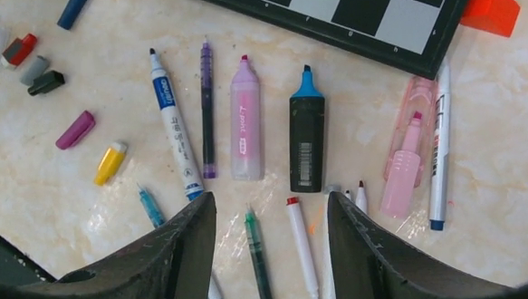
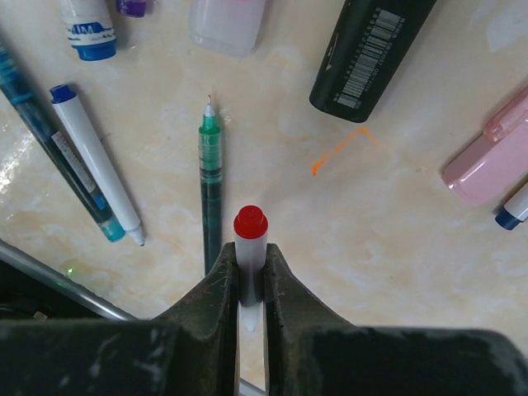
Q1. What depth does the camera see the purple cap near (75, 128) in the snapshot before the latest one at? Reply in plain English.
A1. Maybe 35.9 centimeters.

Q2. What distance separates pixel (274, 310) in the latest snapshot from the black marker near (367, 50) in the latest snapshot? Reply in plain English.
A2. I get 8.8 centimeters.

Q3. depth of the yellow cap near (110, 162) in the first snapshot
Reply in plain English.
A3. 34.6 centimeters, roughly.

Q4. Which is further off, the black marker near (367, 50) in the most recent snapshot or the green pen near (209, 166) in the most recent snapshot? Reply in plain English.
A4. The farther one is the green pen.

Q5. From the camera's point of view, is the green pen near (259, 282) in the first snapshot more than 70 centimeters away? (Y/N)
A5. N

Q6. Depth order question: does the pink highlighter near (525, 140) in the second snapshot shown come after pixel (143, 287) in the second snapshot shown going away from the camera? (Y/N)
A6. N

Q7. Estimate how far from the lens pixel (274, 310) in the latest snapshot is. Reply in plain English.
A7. Looks like 7.9 centimeters.

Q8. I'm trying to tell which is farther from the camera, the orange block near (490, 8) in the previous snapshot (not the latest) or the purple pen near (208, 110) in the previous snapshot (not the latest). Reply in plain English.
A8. The purple pen is the more distant one.

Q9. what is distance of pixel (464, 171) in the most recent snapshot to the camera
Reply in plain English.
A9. That's 14.4 centimeters.

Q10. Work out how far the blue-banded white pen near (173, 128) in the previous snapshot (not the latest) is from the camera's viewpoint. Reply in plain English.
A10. 32.9 centimeters.

